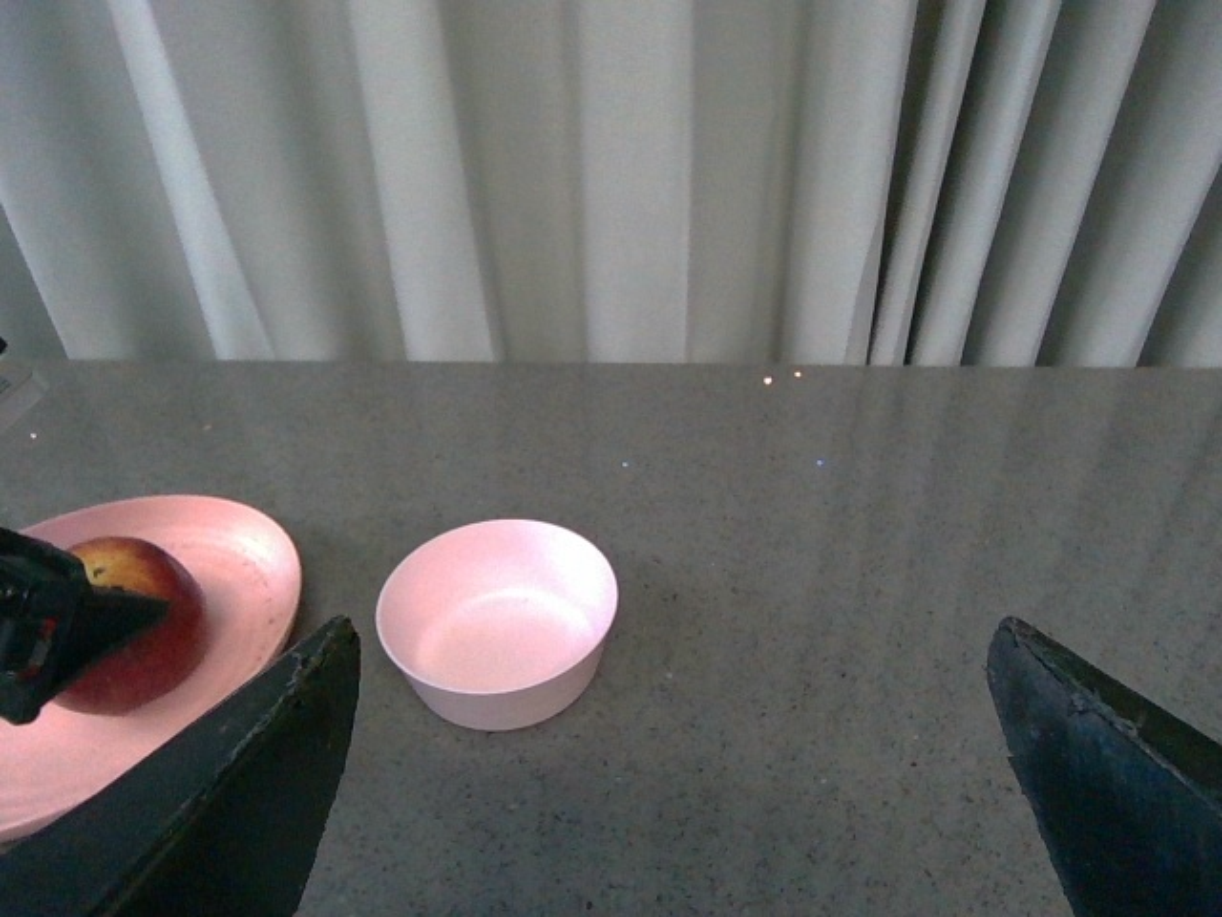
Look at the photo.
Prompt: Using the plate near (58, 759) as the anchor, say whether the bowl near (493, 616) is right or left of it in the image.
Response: Right.

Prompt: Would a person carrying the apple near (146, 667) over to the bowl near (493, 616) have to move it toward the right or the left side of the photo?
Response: Right.

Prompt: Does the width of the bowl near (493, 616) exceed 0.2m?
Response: Nope.

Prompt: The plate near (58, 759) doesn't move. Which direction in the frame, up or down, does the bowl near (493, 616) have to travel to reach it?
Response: Down.

